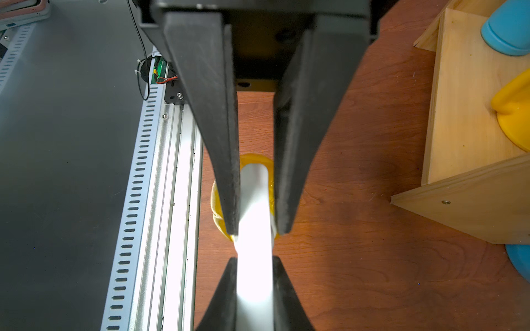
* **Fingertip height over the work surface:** 21 cm
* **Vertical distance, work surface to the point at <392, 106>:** 0 cm
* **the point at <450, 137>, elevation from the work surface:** 8 cm
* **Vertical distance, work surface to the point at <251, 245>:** 23 cm
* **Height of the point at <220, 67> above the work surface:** 27 cm
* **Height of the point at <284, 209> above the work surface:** 23 cm
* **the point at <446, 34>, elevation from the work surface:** 8 cm
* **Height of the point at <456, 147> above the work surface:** 8 cm
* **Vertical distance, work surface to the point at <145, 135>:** 0 cm
